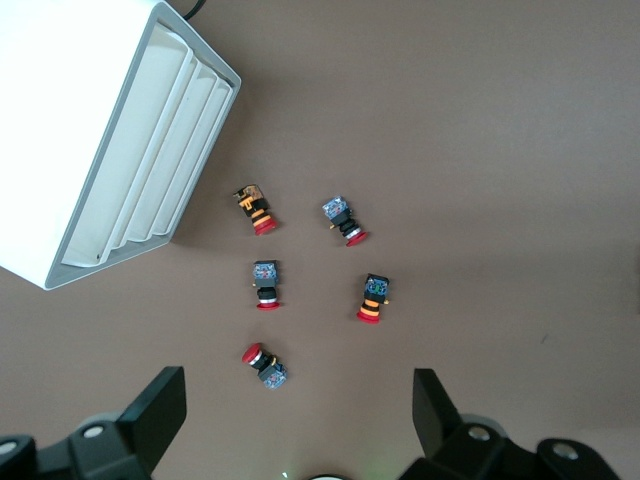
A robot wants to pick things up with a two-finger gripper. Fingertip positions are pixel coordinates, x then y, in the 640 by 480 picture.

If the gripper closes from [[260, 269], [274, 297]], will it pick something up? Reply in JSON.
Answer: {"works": false, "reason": "too_narrow"}

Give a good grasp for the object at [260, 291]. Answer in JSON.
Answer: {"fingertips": [[252, 283], [283, 283]]}

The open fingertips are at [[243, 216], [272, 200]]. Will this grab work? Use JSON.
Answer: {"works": true}

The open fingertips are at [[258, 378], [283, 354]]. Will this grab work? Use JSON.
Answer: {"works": true}

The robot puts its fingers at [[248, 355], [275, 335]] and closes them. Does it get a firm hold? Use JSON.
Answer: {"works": false, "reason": "finger_hits_object"}

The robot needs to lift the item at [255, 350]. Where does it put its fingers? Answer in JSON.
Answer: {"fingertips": [[255, 373], [278, 352]]}

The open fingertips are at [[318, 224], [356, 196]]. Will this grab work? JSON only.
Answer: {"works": true}

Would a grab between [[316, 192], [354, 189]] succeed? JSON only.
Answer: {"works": false, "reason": "slips"}

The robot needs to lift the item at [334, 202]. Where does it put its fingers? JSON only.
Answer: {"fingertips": [[330, 230], [357, 212]]}

